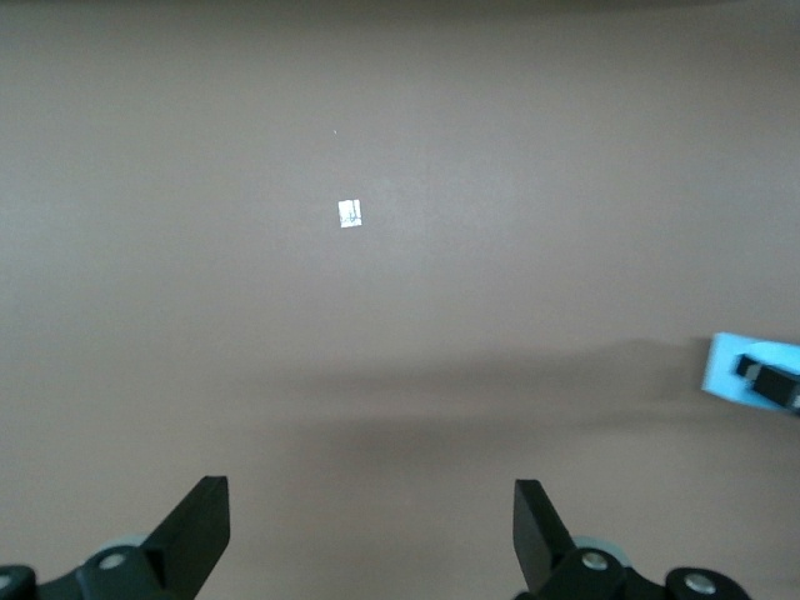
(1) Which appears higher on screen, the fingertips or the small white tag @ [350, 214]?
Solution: the small white tag @ [350, 214]
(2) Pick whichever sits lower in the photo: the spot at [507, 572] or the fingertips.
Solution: the spot at [507, 572]
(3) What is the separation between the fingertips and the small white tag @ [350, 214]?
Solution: 420 mm
